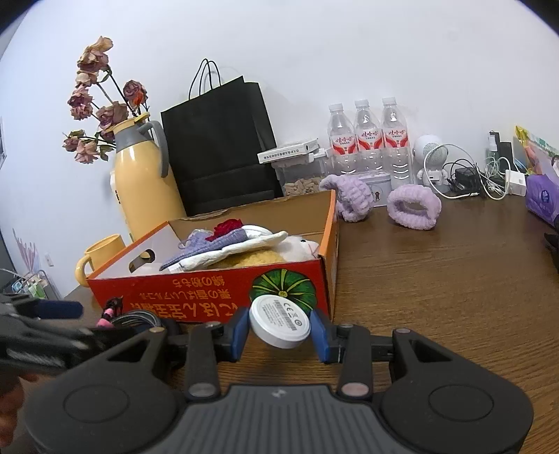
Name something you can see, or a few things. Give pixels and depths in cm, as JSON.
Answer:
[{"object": "black paper bag", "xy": [220, 147], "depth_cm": 54.8}, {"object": "white round puck", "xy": [280, 325], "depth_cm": 12.4}, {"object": "yellow thermos", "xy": [146, 181], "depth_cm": 47.6}, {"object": "red cardboard box", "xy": [209, 297], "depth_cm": 24.0}]

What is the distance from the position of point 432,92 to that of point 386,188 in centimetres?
30.1

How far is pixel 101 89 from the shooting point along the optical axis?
0.591 meters

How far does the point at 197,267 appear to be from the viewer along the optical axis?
9.73 inches

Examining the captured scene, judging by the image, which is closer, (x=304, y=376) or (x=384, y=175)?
(x=304, y=376)

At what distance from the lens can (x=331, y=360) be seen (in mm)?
92

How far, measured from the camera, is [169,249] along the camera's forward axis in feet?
1.539

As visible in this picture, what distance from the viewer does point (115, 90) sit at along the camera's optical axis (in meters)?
0.629

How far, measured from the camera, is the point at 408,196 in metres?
0.354

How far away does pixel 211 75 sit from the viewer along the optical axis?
0.565 metres

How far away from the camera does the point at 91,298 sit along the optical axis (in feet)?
1.360

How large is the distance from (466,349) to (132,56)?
1.037 metres

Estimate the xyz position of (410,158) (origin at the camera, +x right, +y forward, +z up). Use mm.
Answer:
(303, 521, 218)

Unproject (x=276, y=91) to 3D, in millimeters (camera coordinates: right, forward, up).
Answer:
(-9, 557, 399)

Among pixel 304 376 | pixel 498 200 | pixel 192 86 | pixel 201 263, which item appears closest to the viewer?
pixel 304 376

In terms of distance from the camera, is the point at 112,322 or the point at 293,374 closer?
the point at 293,374

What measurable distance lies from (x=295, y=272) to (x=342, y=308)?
7.6 centimetres

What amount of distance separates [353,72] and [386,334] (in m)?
0.582
